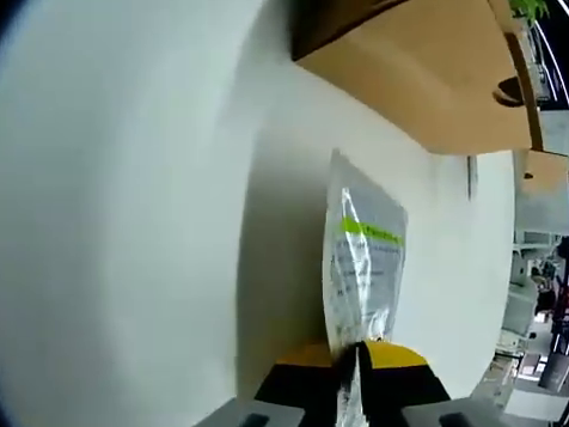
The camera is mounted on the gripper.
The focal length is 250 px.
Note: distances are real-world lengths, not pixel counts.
Input: Measure the spot at (505,227) to the spot at (286,410), straight line.
Output: approximately 65.1 cm
Input: Depth to the spot at (349,8), please.
Output: approximately 8.6 cm
Input: How far away does the spot at (178,205) sit from the point where this was shot?
Output: approximately 9.1 cm
Input: What is the distance between the camera and the spot at (505,227)?
Output: approximately 43.8 cm
Input: Any idea how far the spot at (390,183) is from the spot at (349,8)?
Output: approximately 11.7 cm
Input: Say the depth of the spot at (390,183).
Output: approximately 16.2 cm
Input: how far is it the spot at (413,224) to the spot at (369,345)
Output: approximately 11.8 cm
Input: How much further away from here is the spot at (413,224) than the spot at (286,410)?
Output: approximately 12.3 cm
